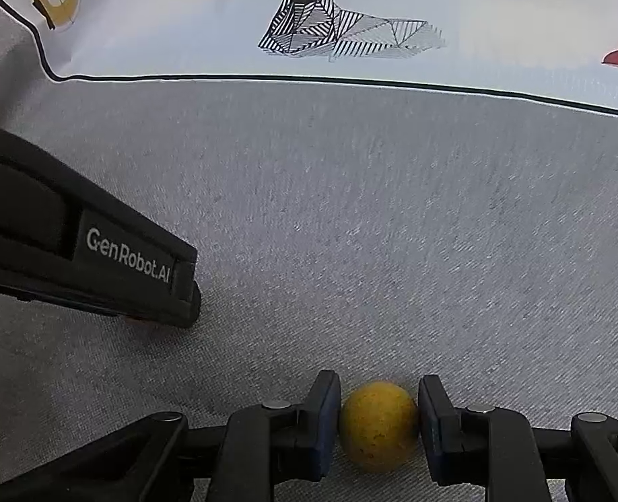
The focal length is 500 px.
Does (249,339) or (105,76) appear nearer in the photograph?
(249,339)

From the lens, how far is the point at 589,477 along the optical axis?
0.231 feet

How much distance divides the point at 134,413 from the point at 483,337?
13.4 centimetres

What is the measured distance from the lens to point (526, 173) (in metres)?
0.224

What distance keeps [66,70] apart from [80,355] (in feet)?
0.811

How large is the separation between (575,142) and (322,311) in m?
0.160

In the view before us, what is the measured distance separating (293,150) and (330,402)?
0.162 meters

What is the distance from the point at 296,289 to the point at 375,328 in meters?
0.036

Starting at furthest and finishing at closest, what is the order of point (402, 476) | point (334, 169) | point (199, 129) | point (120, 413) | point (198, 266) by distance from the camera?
point (199, 129)
point (334, 169)
point (198, 266)
point (120, 413)
point (402, 476)

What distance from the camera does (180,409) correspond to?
6.97 inches

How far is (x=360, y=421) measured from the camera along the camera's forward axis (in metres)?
0.125

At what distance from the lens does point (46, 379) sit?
0.190m

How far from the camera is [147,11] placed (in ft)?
1.210

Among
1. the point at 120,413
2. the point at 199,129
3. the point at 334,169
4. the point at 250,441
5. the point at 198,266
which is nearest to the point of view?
the point at 250,441

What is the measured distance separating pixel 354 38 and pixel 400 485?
27.2 cm

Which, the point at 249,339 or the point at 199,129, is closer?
the point at 249,339

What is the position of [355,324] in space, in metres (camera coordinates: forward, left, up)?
(0.189, -0.017, -0.027)

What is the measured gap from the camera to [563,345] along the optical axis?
16.9 centimetres

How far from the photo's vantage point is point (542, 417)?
15.4 centimetres

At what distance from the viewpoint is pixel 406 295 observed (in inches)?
7.64

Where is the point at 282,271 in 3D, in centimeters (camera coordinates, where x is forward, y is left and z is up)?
(20.9, 1.1, -0.8)

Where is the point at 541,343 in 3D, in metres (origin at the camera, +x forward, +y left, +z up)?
(0.172, -0.085, -0.034)

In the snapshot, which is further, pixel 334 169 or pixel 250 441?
pixel 334 169
